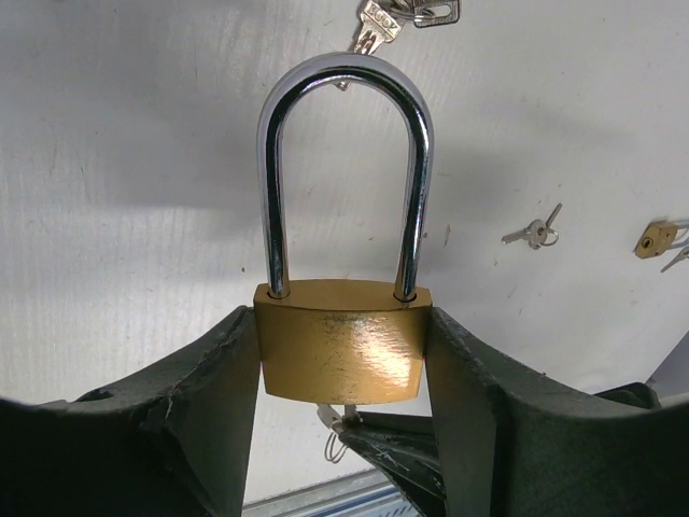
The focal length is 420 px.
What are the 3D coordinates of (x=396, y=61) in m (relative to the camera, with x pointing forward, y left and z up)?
(0.175, -0.022, 0.084)

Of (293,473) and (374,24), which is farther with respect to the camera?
(293,473)

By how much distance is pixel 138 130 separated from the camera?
148 millimetres

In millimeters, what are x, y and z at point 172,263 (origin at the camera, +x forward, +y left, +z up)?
(182, 75, 0)

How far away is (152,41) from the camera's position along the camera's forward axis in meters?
0.136

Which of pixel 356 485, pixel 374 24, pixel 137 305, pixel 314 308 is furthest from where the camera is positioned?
pixel 356 485

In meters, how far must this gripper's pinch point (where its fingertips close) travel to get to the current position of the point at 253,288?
0.074

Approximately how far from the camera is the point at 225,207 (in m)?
0.178

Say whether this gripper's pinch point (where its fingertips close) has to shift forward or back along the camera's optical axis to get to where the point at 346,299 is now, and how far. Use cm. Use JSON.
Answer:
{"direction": "back", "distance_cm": 1.8}

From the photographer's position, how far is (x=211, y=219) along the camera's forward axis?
0.178 metres

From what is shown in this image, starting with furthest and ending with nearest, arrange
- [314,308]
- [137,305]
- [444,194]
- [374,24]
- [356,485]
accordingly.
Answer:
[356,485]
[444,194]
[137,305]
[374,24]
[314,308]

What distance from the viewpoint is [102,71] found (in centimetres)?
13.5

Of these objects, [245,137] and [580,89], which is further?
[580,89]

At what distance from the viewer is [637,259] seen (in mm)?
369

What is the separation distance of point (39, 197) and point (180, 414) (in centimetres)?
12.0

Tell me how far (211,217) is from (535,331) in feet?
0.971

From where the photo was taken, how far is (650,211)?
0.334 m

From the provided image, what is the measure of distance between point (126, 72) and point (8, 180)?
5.4 cm

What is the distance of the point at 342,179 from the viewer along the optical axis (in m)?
0.196

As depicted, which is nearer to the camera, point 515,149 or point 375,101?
point 375,101

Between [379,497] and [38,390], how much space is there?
33.6cm

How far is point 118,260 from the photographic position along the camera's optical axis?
0.561 ft

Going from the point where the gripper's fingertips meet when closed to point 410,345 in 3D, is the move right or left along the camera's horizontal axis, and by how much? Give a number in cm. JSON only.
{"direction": "right", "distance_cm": 2.1}

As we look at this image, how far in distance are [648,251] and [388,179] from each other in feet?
0.907

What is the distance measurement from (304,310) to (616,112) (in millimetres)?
239

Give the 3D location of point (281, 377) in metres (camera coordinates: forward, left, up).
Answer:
(0.136, 0.020, -0.037)

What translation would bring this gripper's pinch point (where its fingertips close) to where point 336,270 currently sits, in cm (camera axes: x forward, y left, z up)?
(7.6, 0.5, 1.4)
